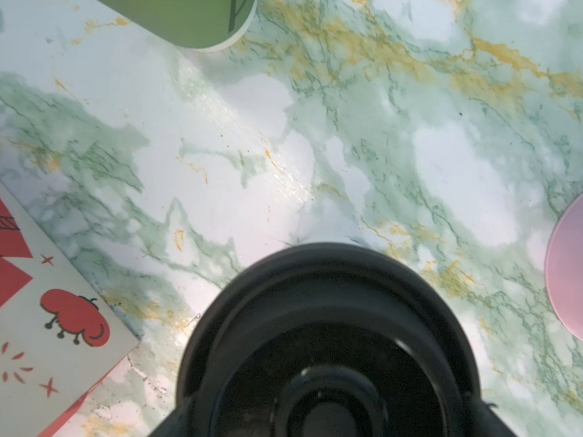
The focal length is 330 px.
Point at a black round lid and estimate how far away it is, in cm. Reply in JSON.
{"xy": [330, 377], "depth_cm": 7.7}
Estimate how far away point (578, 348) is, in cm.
21.6
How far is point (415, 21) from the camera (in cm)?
19.0
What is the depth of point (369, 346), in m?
0.080
